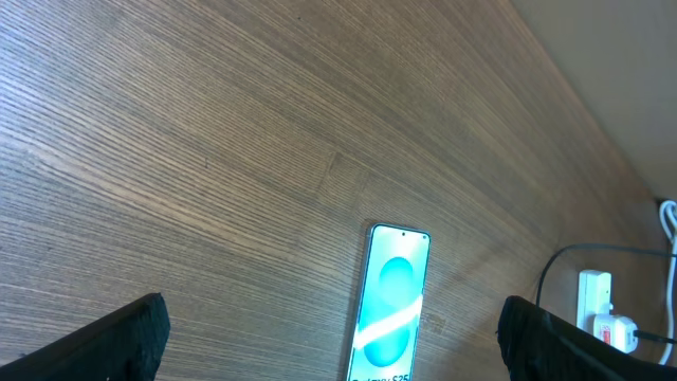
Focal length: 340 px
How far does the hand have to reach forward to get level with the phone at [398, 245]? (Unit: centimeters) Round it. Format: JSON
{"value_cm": 18}
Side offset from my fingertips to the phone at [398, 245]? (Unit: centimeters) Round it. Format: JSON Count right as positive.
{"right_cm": 5}
